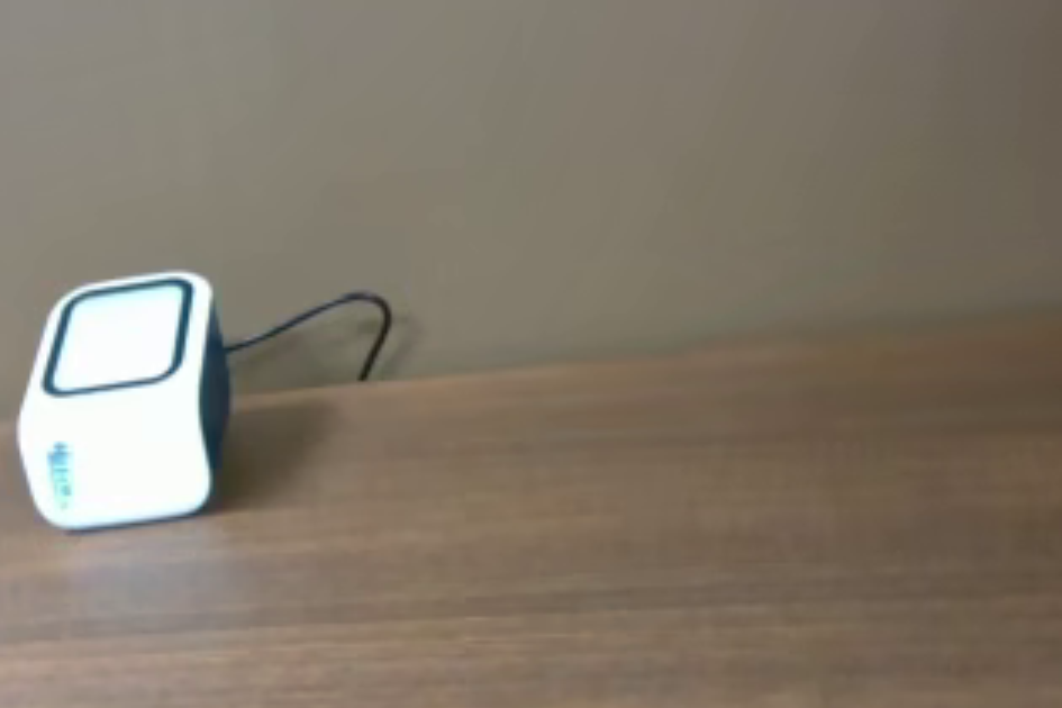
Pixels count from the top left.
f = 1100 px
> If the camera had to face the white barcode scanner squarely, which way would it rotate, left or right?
left
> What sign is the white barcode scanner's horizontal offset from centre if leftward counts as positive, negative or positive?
positive
